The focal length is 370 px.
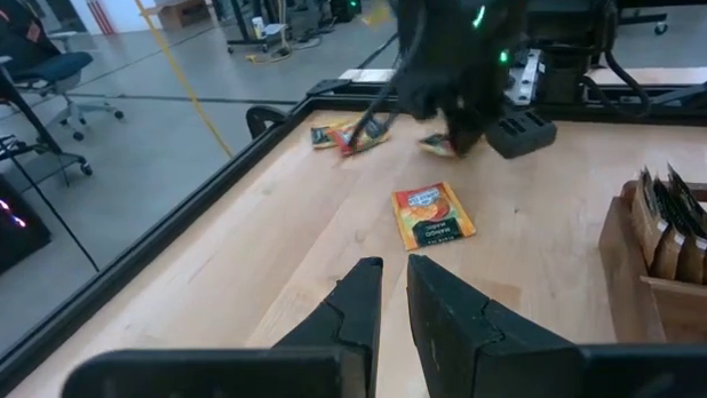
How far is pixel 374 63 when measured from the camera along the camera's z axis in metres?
3.295

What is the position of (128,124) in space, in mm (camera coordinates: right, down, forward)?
(-1909, -636, 3135)

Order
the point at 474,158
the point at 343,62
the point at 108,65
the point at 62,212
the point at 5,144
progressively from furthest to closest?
the point at 108,65, the point at 343,62, the point at 5,144, the point at 62,212, the point at 474,158

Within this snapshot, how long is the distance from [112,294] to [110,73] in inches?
210.07

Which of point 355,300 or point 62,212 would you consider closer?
point 355,300

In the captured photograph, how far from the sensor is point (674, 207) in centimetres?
22.4

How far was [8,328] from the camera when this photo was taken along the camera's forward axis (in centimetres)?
150.8

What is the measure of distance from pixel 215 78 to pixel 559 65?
3.830m

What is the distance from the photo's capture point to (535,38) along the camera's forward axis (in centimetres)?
43.3

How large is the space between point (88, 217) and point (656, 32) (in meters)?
4.054

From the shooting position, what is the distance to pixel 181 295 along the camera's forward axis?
0.337 meters

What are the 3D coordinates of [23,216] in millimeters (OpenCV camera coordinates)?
(-1678, 90, 1872)

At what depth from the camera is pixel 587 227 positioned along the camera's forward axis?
1.055 feet

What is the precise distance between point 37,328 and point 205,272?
138 mm

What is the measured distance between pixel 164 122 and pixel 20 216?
4.492 ft

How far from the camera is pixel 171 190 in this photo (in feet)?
7.084

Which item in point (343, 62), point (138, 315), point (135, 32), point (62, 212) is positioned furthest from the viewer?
point (135, 32)

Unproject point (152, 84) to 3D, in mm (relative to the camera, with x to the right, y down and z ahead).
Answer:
(-2160, -1237, 3973)

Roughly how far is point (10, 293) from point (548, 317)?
2.245 metres

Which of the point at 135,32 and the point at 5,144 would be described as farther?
the point at 135,32

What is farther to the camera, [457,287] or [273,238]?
[273,238]

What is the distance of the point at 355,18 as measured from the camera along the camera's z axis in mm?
4658

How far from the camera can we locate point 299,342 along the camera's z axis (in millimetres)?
59
